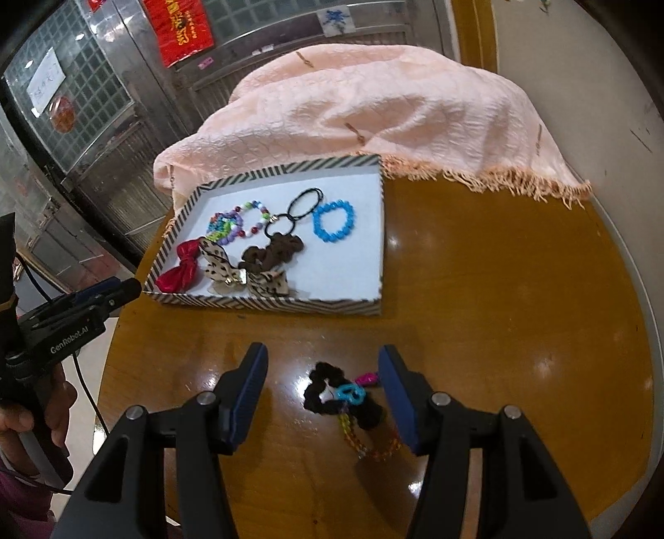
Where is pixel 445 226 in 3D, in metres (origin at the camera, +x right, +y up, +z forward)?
(0.150, 0.069, 0.277)

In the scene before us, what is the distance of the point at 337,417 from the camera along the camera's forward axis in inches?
7.96

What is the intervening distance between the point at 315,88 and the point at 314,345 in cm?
45.1

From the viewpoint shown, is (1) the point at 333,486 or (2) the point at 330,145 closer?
(1) the point at 333,486

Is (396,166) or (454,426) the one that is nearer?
(454,426)

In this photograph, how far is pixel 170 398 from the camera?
25.1 cm

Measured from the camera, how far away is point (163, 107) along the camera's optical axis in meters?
0.54

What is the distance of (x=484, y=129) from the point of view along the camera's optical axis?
0.808ft

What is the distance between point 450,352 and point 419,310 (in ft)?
0.17

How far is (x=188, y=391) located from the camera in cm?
25.1

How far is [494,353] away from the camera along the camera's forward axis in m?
0.19

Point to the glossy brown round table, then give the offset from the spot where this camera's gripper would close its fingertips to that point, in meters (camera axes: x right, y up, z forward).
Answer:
(498,290), offset (0.183, 0.029, 0.089)

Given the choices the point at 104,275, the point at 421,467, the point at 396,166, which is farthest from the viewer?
the point at 104,275

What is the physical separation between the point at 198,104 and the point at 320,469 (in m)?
0.88

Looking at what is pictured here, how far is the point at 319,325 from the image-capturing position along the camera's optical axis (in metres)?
0.26

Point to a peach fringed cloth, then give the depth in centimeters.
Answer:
[394,111], 30.4 centimeters

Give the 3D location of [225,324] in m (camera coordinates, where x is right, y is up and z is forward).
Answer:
(-0.115, -0.049, 0.286)

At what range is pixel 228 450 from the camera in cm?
6.3

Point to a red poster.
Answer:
(179, 30)

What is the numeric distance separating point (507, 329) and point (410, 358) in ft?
0.34
